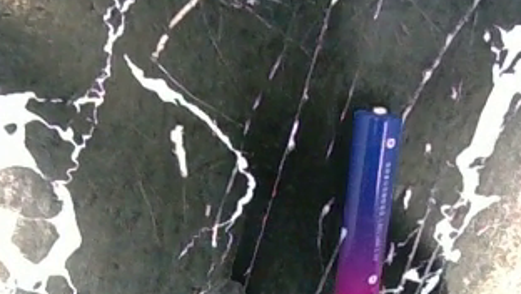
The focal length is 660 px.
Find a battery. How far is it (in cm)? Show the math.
Location: (376, 129)
Edges: (344, 203), (389, 209)
Size in pixels = √((389 − 344)² + (209 − 203)²) = 45 px
True size ≈ 1.0 cm
Depth = focal length × true size / size in pixels = 660 × 1.0 / 45 = 14.7 cm
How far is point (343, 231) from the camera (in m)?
0.151
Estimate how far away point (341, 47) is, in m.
0.139
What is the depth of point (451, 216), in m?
0.155
